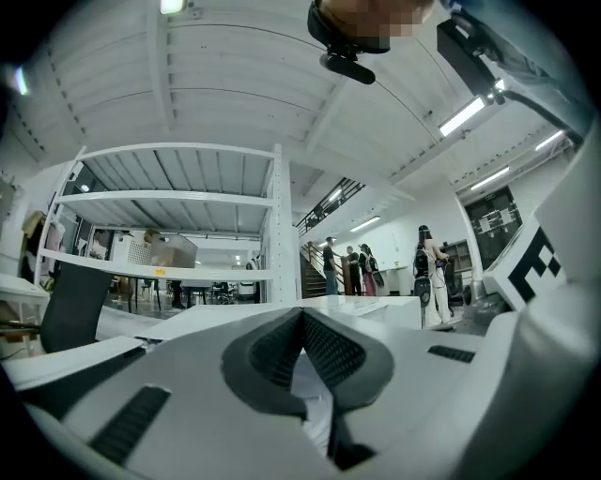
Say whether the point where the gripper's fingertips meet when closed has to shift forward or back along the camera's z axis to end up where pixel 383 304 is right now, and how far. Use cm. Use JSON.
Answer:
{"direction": "forward", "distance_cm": 11.9}

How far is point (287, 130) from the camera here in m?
1.64

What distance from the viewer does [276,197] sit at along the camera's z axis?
0.83m

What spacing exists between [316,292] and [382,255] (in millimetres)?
2207

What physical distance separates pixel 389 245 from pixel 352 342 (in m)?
4.37

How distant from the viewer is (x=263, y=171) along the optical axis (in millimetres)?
1086

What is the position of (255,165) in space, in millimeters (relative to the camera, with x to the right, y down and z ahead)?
(-359, -607, 1021)

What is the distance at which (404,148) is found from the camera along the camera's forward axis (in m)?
1.85

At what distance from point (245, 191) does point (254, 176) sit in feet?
0.82

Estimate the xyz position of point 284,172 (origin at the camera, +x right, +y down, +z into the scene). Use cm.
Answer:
(-19.1, -78.2, 148.8)

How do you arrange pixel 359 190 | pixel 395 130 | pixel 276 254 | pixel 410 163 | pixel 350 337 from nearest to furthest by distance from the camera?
pixel 350 337, pixel 276 254, pixel 395 130, pixel 410 163, pixel 359 190

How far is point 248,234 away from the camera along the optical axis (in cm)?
129.7

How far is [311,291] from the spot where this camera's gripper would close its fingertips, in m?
3.68

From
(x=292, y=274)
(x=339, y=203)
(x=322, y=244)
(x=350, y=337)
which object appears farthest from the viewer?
(x=322, y=244)

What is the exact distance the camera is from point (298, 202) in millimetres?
5457

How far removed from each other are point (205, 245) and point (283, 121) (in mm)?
5098

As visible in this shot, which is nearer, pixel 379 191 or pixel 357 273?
pixel 379 191

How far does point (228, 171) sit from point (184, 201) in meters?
0.54

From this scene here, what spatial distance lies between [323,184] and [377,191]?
196.2 cm

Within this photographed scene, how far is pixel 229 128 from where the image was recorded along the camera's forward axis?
1.46 metres

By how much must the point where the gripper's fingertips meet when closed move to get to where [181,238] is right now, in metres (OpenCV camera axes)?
(-0.812, -0.074, 0.683)

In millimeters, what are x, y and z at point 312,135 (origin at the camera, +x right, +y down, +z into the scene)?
(145, -1403, 1611)

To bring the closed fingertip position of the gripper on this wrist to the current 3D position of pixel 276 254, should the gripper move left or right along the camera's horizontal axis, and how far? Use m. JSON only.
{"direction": "left", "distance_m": 0.137}

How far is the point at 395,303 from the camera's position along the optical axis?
22.2 cm

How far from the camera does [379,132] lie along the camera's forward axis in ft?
5.36

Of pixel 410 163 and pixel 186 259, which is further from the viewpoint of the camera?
pixel 410 163

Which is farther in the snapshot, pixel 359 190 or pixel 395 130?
pixel 359 190
